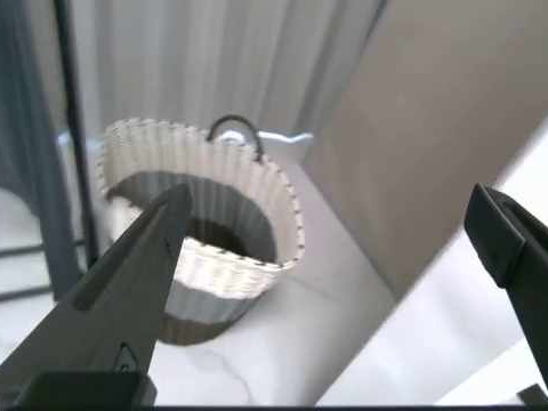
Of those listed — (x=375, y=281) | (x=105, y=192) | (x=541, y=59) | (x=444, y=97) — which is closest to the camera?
(x=105, y=192)

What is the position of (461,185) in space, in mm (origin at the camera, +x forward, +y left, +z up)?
(1062, -563, 60)

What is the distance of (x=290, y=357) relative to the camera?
1.053 meters

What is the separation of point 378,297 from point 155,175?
84.8 centimetres

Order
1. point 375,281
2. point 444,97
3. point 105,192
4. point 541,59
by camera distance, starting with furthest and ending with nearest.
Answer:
point 375,281, point 444,97, point 541,59, point 105,192

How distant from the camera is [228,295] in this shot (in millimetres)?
767

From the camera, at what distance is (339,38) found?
1.614 m

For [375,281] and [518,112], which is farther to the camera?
[375,281]

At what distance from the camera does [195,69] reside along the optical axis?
1473 mm

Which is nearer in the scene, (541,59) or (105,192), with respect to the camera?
(105,192)

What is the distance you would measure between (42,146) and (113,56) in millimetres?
850

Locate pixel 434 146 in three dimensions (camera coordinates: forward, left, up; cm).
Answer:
(114.2, -51.3, 18.9)

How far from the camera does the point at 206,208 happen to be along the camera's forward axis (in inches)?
42.45

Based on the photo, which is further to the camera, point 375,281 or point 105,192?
point 375,281

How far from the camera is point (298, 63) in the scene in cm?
163.7

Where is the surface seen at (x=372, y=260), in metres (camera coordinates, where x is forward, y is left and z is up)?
(1.387, -0.378, -0.211)

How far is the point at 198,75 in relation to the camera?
4.921 feet

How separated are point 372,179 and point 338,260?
1.088 ft

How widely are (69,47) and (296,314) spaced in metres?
0.896

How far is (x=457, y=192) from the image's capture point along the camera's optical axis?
3.538ft

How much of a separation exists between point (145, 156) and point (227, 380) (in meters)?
0.618

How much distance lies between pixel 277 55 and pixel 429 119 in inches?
28.93

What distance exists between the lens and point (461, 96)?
3.448 feet
